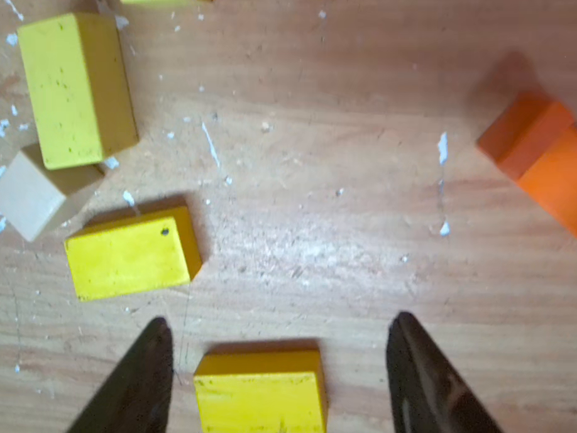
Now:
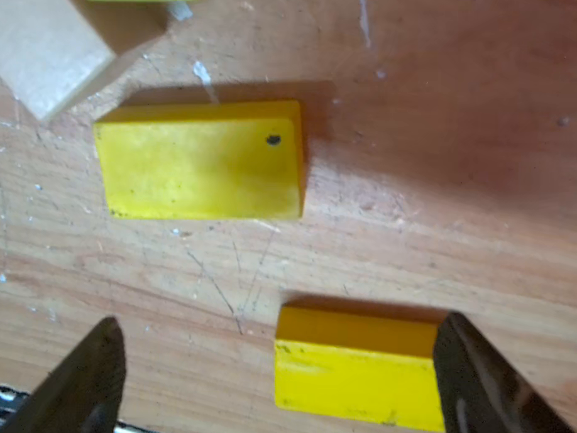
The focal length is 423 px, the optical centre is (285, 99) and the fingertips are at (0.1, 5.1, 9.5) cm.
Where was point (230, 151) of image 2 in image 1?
[142, 243]
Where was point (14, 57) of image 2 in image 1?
[15, 207]
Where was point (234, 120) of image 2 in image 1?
[143, 223]
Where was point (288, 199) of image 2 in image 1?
[180, 268]
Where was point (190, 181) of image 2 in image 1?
[122, 267]
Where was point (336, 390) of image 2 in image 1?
[239, 411]
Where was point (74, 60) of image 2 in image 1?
[45, 203]
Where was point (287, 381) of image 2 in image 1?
[206, 410]
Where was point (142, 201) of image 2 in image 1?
[96, 287]
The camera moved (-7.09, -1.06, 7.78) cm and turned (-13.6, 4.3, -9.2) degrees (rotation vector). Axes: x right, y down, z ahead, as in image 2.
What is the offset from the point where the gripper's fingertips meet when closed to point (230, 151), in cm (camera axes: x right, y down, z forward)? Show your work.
In image 1: (142, 243)
Lens distortion: small
Without the rotation = (142, 243) rotated by (13.6, -4.3, 9.2) degrees = (100, 114)
Disparity in x = 100 - 230 = -130 px
Pixels from centre = 100 - 285 = -185 px
Depth = (focal length × move right - pixels from centre × move ahead) / disparity = (423 × (-7.09) - (-185) × 7.78) / (-130) = (-2999.07 - (-1439.3)) / (-130) = -1559.77 / (-130) = 12.0 cm
Right of the camera = (x - centre x) × depth / focal length = (230 - 285) × 12.0 / 423 = -1.6 cm
Down from the camera = (y - centre y) × depth / focal length = (151 - 99) × 12.0 / 423 = 1.5 cm
From the fingertips = (right, down, depth) - fingertips = (-1.6, 1.5, 12.0) - (0.1, 5.1, 9.5) = (-1.7, -3.6, 2.5) cm
Would the fingertips close on that exact spot? no
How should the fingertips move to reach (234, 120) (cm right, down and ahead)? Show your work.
In image 1: (143, 223)
Lens distortion: small
Without the rotation = (143, 223) rotated by (13.6, -4.3, 9.2) degrees = (102, 95)
Disparity in x = 102 - 234 = -132 px
Pixels from centre = 102 - 285 = -183 px
Depth = (focal length × move right - pixels from centre × move ahead) / disparity = (423 × (-7.09) - (-183) × 7.78) / (-132) = (-2999.07 - (-1423.74)) / (-132) = -1575.33 / (-132) = 11.9 cm
Right of the camera = (x - centre x) × depth / focal length = (234 - 285) × 11.9 / 423 = -1.4 cm
Down from the camera = (y - centre y) × depth / focal length = (120 - 99) × 11.9 / 423 = 0.6 cm
From the fingertips = (right, down, depth) - fingertips = (-1.4, 0.6, 11.9) - (0.1, 5.1, 9.5) = (-1.5, -4.5, 2.4) cm
Would the fingertips close on that exact spot? no
